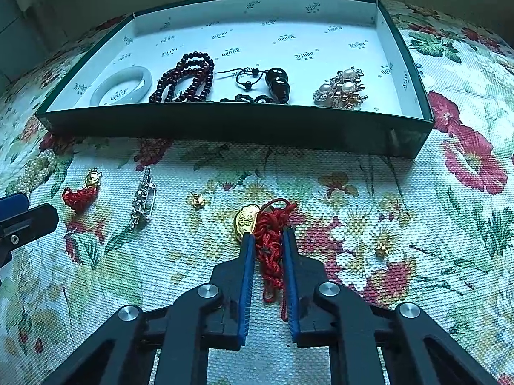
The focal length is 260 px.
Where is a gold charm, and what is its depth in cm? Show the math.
Pixel: (245, 220)
Edge pixels: (238, 241), (250, 204)
Apparent size = √((250 − 238)² + (241 − 204)²) = 39 px
Actual size ≈ 2.1 cm
Distance from the camera = focal length × actual size / apparent size = 260 × 2.1 / 39 = 14.0 cm
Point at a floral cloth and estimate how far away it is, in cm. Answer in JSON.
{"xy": [486, 231], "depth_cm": 11.6}
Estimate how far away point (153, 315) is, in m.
0.068
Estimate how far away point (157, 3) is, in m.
0.449
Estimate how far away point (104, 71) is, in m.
0.257
